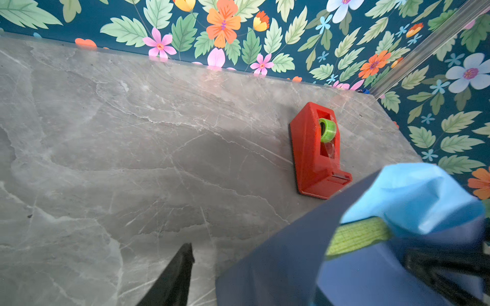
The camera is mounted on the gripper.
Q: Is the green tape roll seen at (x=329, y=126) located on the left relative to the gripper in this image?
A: no
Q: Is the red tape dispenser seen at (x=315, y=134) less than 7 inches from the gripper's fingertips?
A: no
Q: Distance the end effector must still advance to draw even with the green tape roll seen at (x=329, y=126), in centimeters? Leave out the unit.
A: 21.1
